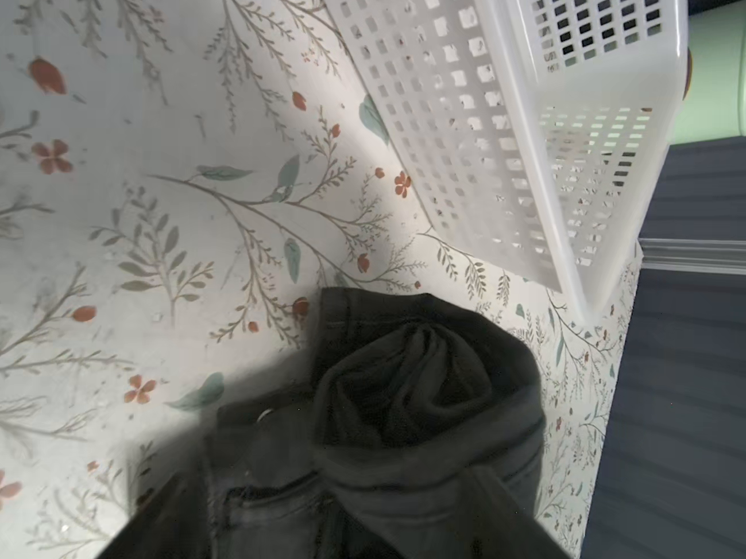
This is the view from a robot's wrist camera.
**Question:** The white perforated plastic basket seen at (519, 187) sits on which side of the fingers, left or right?
**Answer:** right

**Question:** Tell the distance of the fingers tips to the green pencil cup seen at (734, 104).
**Answer:** about 0.425 meters

**Question:** Would the jaws have to travel up or down in the wrist-cam image to be aimed directly at the white perforated plastic basket?
**Answer:** up

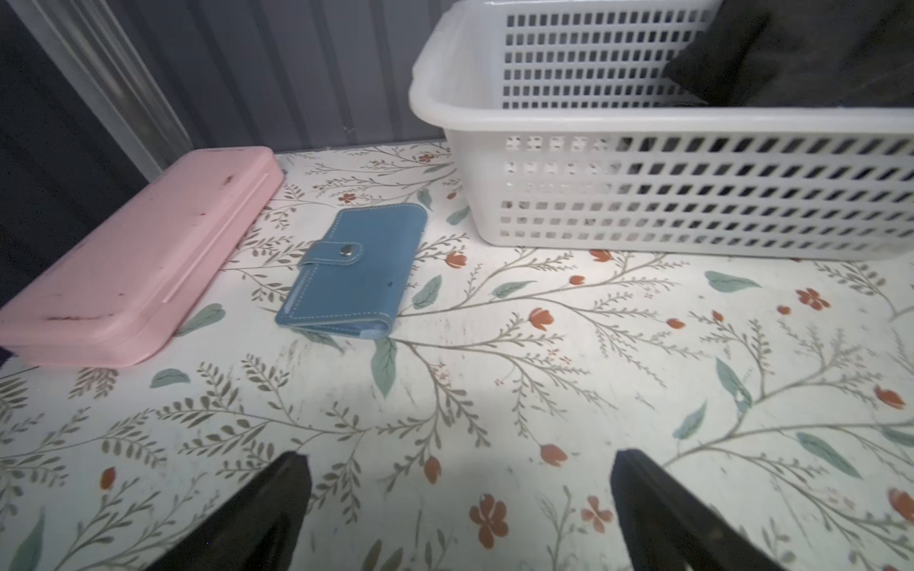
**Question:** The blue wallet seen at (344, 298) sits on which side of the fingers, left or right?
**Answer:** left

**Question:** Tell the distance of the fingers tips to the white perforated plastic basket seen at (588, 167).
**Answer:** about 0.151 meters

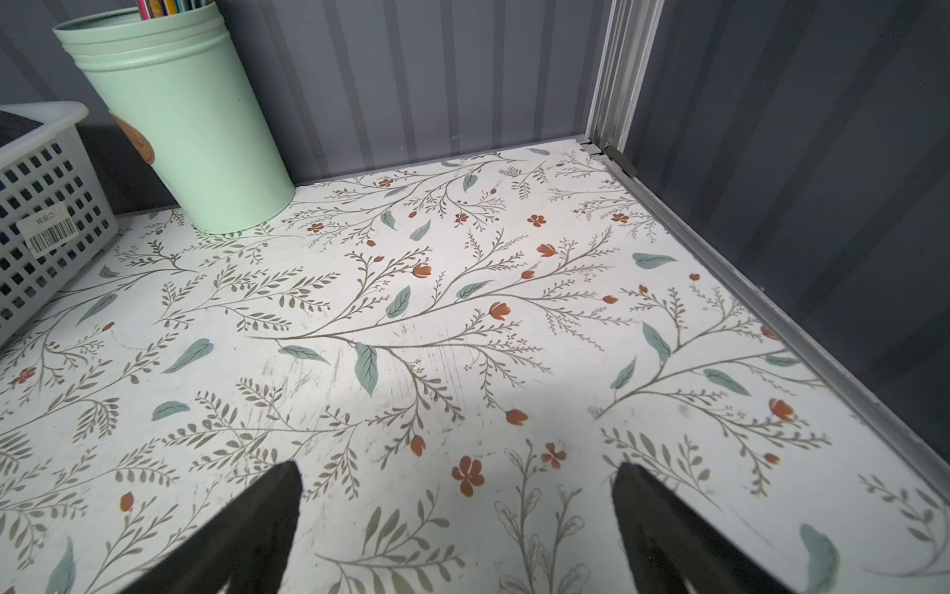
**Question:** The green pencil cup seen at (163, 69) sits on which side of the fingers, left or right?
**Answer:** left

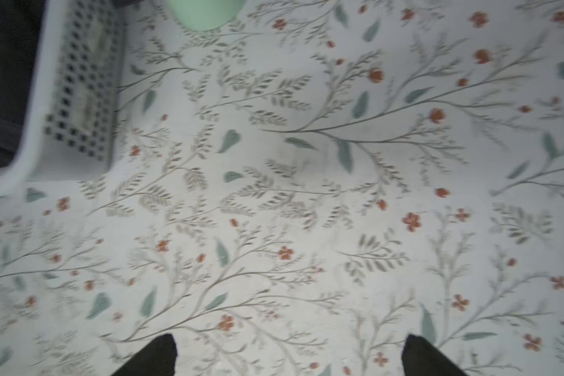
**Question:** The green pencil cup sits on which side of the fingers, left or right?
**Answer:** left

